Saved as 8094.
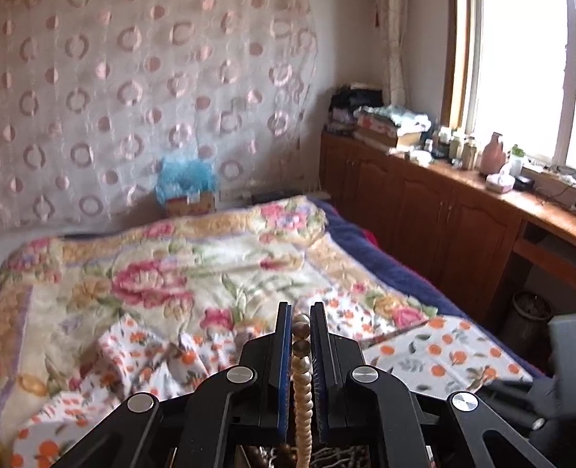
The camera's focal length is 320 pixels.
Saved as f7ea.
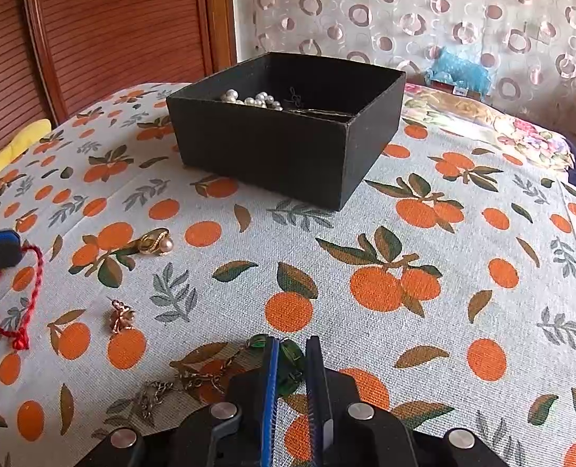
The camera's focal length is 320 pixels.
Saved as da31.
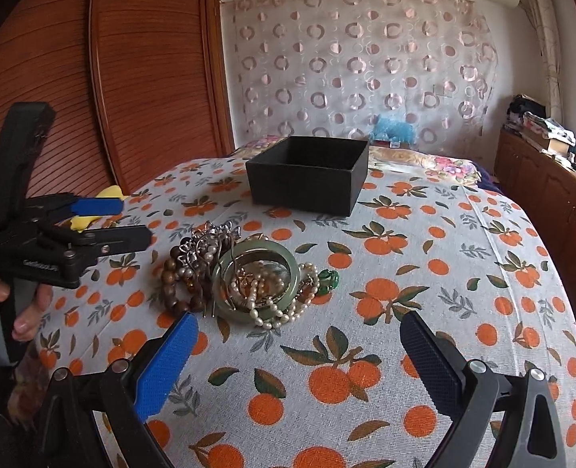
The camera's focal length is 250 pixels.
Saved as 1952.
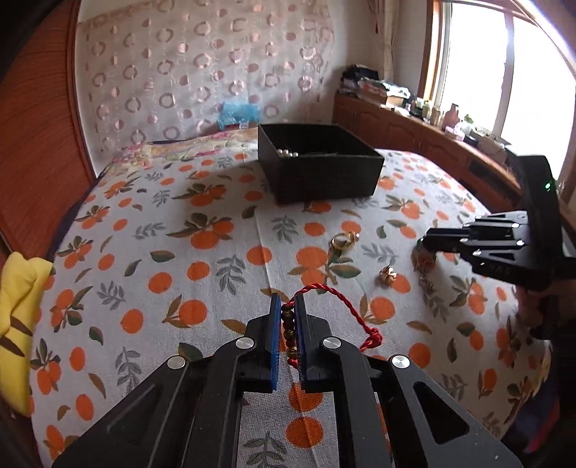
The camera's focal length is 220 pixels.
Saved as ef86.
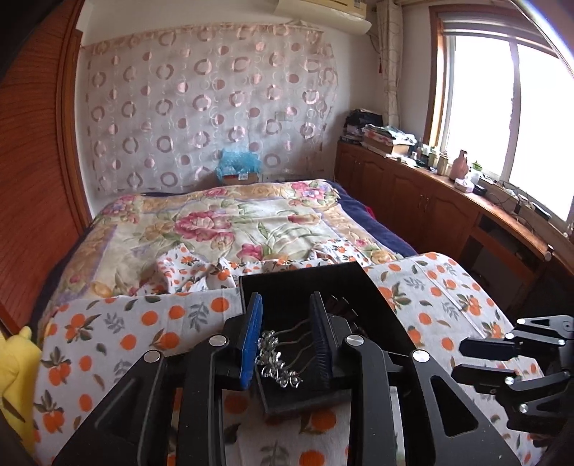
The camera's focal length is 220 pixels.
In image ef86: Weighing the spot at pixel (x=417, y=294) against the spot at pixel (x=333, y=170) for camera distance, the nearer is the spot at pixel (x=417, y=294).
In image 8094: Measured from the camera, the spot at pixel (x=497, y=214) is 1161 mm away.
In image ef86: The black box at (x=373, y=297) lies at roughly 202 mm from the camera.
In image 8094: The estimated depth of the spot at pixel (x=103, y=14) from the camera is 1265 mm.
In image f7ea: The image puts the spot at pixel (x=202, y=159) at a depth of 217 mm.
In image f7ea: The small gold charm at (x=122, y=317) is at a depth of 135 mm.
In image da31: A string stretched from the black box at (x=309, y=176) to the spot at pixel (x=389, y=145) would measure 1752 mm.
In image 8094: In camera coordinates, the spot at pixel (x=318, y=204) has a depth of 1544 mm.
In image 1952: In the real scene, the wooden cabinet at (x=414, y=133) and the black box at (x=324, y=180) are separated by 1480 mm, point to point.
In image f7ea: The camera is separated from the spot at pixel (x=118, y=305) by 133 mm.
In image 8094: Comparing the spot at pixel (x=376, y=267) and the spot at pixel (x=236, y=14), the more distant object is the spot at pixel (x=236, y=14).
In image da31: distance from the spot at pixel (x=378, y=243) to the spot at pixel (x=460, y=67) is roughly 2084 mm
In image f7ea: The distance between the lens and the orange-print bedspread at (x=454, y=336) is 127 mm.
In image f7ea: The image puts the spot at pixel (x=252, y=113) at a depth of 168 mm.
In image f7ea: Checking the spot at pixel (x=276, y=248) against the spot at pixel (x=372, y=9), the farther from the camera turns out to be the spot at pixel (x=372, y=9).
